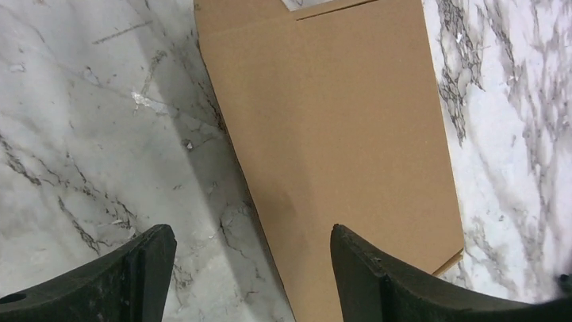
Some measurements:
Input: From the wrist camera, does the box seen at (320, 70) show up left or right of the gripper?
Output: Right
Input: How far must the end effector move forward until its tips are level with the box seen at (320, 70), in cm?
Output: Approximately 7 cm
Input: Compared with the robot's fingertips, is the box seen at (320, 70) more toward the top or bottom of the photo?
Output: Top
